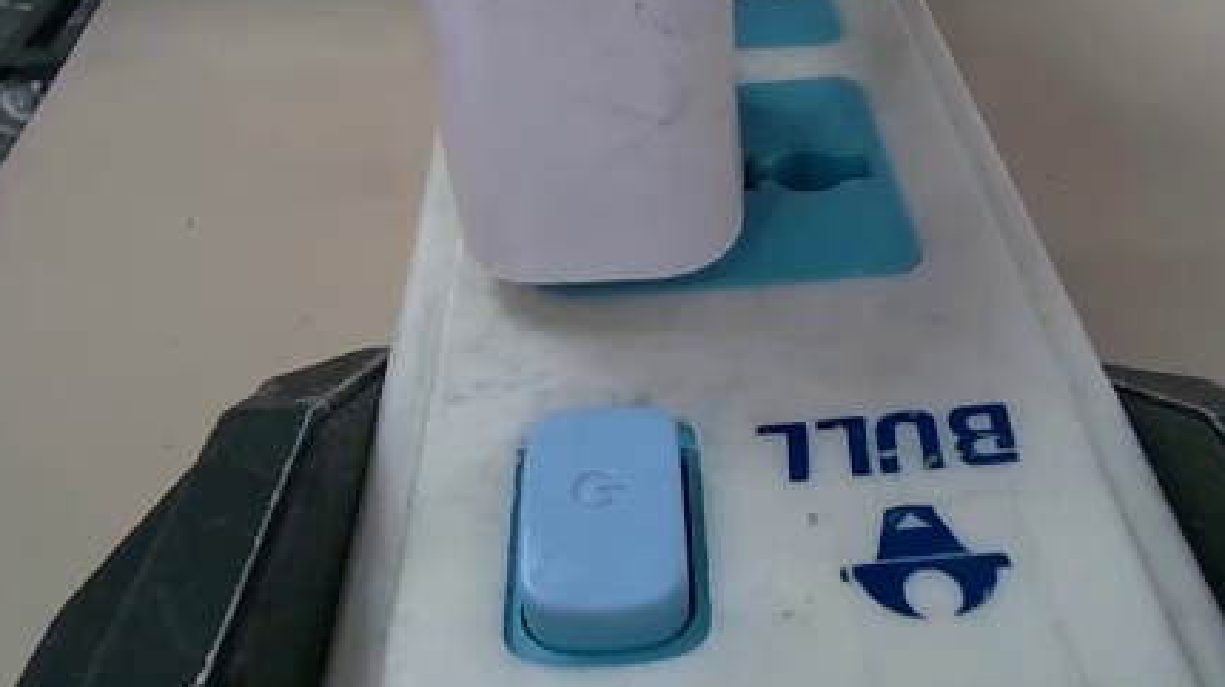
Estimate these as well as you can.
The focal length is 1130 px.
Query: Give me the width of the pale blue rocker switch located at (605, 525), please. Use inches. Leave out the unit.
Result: 0.4
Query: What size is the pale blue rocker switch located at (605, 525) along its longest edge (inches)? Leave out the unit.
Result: 0.7
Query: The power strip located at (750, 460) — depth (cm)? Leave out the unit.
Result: 7.8
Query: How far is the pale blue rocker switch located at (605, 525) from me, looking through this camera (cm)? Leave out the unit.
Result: 7.0
